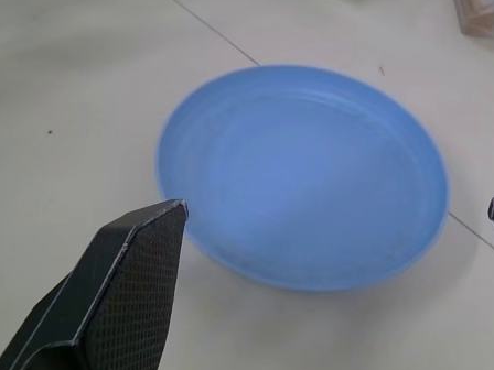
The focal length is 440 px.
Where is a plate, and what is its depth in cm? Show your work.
Position in the image: (310, 180)
Opposite edges: (158, 178), (447, 178)
Size in the image = 447 - 158 = 289 px
True size: about 20.0 cm
Distance = focal length * true size / size in the image = 440 * 20.0 / 289 = 30.4 cm
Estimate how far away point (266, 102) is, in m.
0.35
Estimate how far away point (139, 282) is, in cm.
7.4
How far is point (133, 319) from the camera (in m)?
0.07
